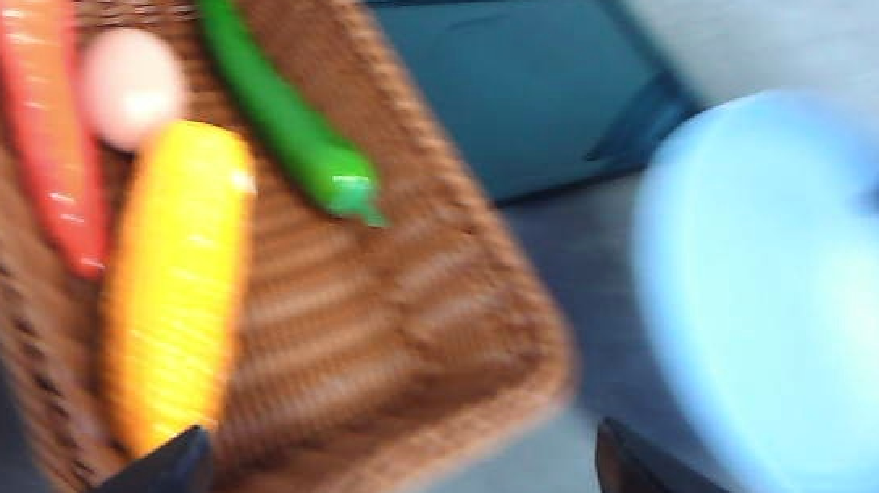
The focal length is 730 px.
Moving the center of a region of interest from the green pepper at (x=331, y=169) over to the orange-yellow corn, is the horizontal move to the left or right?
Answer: left
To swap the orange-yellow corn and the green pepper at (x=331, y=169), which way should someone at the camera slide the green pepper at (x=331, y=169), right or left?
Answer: left
